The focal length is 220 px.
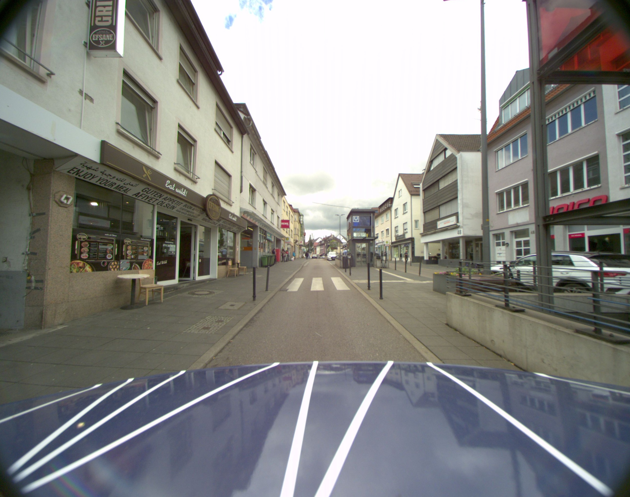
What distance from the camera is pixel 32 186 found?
3812 millimetres

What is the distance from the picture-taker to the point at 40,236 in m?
3.79

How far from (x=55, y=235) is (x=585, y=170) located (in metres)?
18.9

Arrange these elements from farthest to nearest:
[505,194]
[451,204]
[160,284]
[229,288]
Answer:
[451,204] → [505,194] → [229,288] → [160,284]

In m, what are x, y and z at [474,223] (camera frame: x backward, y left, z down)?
(-19.08, -13.67, -2.34)

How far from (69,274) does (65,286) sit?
232 millimetres

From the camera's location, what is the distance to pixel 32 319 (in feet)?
12.2

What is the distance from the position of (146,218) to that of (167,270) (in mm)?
1895

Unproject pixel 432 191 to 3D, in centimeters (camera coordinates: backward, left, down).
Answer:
(-2520, -1320, -677)

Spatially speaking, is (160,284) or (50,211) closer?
(50,211)

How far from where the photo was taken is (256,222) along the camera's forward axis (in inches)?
664

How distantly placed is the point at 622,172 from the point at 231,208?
16916mm

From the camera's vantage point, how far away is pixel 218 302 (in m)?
6.68

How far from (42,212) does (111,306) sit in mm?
2325

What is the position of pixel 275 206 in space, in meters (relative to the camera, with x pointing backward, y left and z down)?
(-24.49, 4.52, -4.92)

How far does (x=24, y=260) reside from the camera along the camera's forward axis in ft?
12.3

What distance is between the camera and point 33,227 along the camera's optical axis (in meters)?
3.79

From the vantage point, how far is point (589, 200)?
1016 centimetres

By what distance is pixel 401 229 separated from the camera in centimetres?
3358

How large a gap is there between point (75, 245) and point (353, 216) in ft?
55.4

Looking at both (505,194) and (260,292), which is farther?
(505,194)

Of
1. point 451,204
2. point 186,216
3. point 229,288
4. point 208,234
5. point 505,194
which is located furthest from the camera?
point 451,204

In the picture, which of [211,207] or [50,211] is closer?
[50,211]
